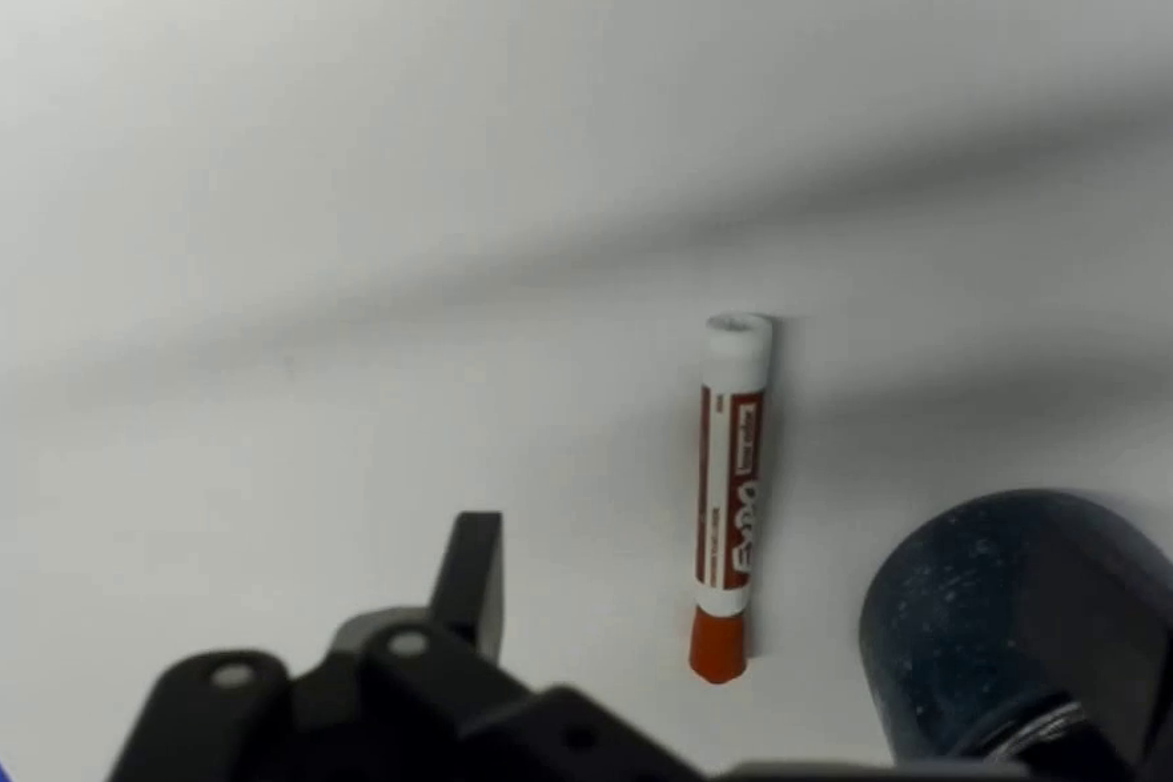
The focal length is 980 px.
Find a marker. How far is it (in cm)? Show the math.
Pixel: (731, 489)
Endpoints: (696, 496), (762, 501)
Size in pixels = sqrt((762 - 696)^2 + (501 - 496)^2) = 66 px
Actual size: about 1.9 cm
Distance = focal length * actual size / size in pixels = 980 * 1.9 / 66 = 28.2 cm
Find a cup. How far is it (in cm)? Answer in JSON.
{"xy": [957, 609], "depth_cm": 25.8}
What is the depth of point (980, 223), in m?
0.259
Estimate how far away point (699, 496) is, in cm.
29.0
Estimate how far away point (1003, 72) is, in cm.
24.3
